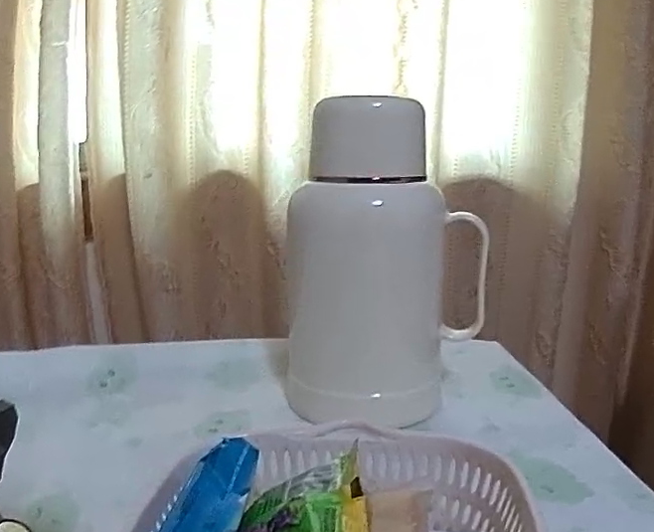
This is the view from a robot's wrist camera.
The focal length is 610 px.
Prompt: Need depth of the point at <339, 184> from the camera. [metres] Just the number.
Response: 0.440

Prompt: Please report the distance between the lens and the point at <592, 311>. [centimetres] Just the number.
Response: 111.4

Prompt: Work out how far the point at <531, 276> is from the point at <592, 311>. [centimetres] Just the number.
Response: 15.5

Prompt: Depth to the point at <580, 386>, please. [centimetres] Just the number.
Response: 115.3

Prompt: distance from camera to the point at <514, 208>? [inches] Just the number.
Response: 42.9

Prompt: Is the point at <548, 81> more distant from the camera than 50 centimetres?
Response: yep

